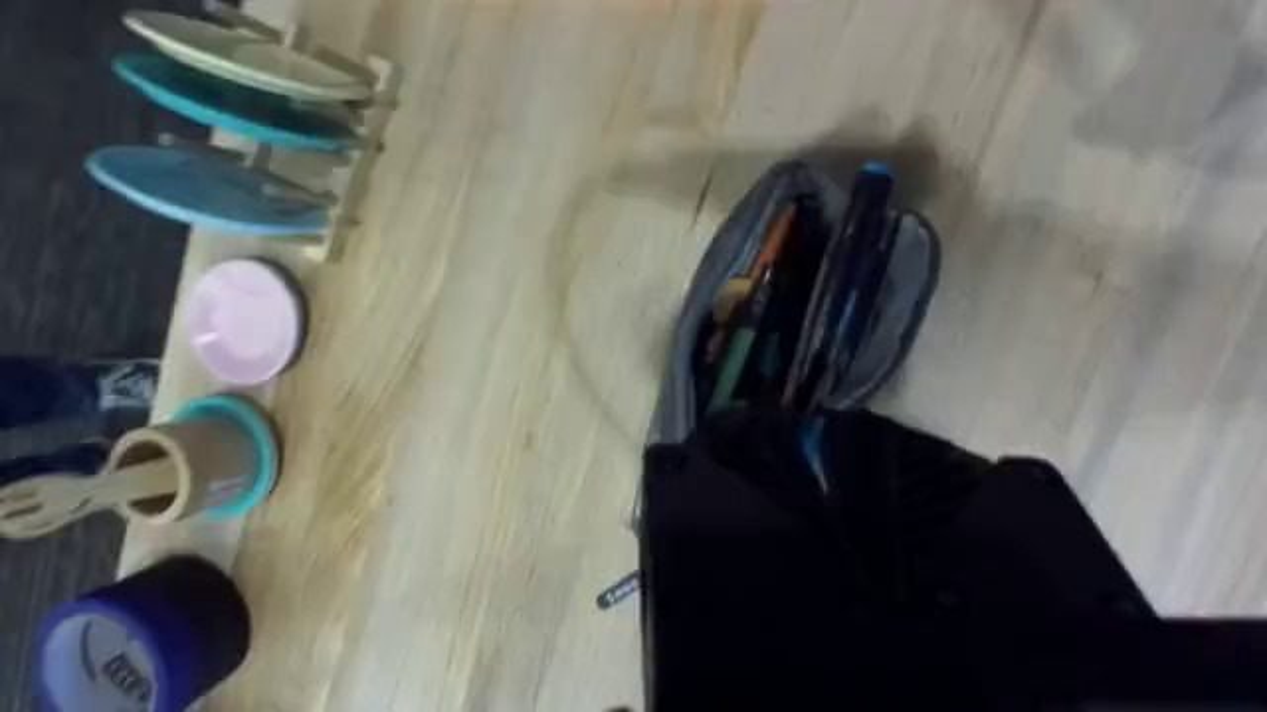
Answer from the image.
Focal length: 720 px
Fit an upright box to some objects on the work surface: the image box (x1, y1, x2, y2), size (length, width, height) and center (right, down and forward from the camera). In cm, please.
- pink cup: [184, 259, 305, 386]; [8.1, 7.6, 1.6]; [-24.4, -2.2, 46.0] cm

